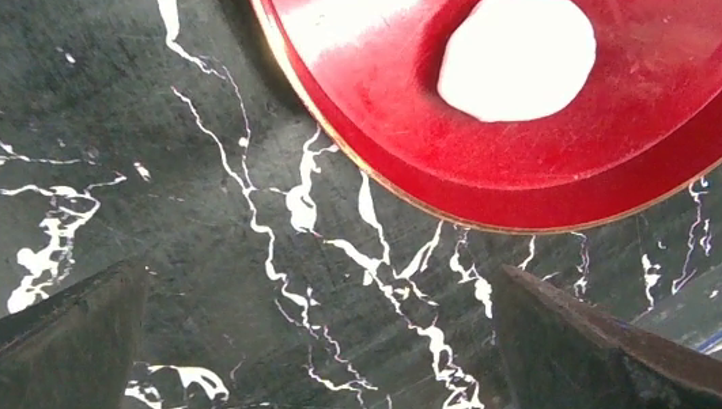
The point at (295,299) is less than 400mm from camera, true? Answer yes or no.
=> Yes.
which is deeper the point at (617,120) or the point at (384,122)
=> The point at (617,120).
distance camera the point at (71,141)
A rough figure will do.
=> 190mm.
